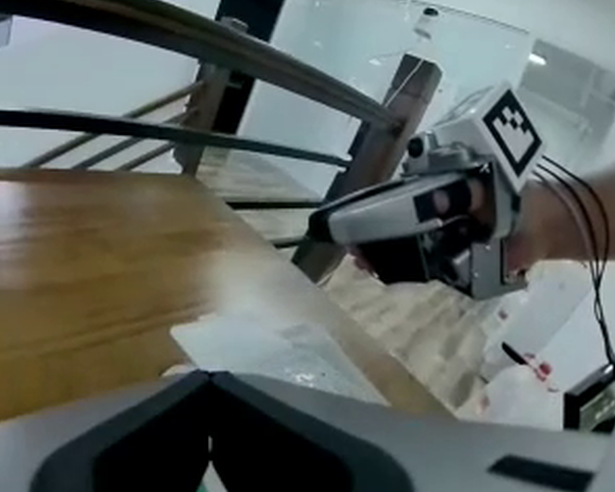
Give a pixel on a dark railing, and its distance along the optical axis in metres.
(48, 5), 0.27 metres
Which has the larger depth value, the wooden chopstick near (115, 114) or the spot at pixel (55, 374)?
not in this picture
